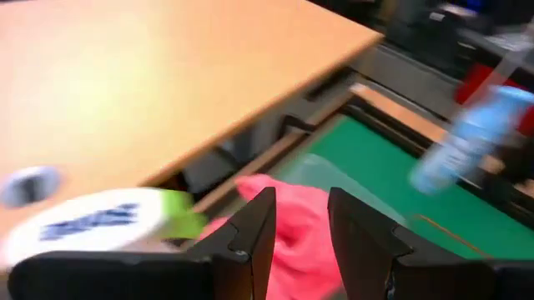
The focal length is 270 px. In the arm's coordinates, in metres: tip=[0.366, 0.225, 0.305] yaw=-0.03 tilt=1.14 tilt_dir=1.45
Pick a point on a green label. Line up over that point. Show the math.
Green label: at (99, 221)
Going straight down, the gripper lands: below the image
Gap right in the image ≈ -0.092 m
Gap up in the image ≈ 0.011 m
Image right, in the arm's axes = (cos(yaw), sin(yaw)) = (cos(-0.03), sin(-0.03)) = (1.000, -0.030)
Image up, in the arm's axes = (-sin(yaw), cos(yaw)) = (0.030, 1.000)
Move = gap right × image right + gap up × image up = -0.092 × (1.000, -0.030) + 0.011 × (0.030, 1.000) = (-0.092, 0.014) m
Goal = tip + move = (0.366, 0.225) + (-0.092, 0.014) = (0.274, 0.239) m
Distance to move = √((-0.092)² + 0.014²) = 0.093 m
Lined up before the move (within 0.02 m)? 0.093 ≥ 0.02, so no
